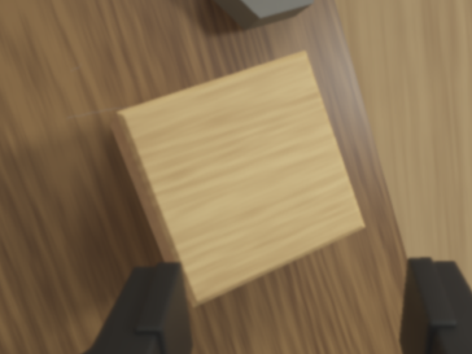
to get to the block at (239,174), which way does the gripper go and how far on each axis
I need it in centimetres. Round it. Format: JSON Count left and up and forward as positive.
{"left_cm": 2, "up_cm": 1, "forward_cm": 4}
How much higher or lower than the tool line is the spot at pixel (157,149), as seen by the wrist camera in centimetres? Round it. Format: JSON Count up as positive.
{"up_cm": 2}
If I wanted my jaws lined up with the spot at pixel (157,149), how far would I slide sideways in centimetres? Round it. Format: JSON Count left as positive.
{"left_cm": 4}
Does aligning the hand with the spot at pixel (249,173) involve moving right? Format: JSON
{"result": false}
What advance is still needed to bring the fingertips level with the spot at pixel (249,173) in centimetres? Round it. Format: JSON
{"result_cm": 4}
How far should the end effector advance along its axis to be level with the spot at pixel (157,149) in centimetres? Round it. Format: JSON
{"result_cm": 4}
